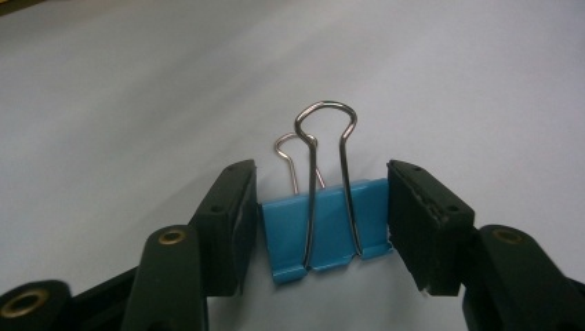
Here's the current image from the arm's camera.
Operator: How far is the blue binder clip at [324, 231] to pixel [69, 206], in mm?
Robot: roughly 90 millimetres
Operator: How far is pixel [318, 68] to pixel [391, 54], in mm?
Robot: roughly 41 millimetres
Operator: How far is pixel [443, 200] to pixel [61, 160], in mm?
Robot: roughly 130 millimetres
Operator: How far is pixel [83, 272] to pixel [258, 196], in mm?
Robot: roughly 62 millimetres
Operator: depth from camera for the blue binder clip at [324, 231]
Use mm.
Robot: roughly 97 millimetres
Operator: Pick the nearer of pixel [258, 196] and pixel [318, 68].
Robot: pixel [258, 196]
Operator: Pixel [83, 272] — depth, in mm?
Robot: roughly 96 millimetres
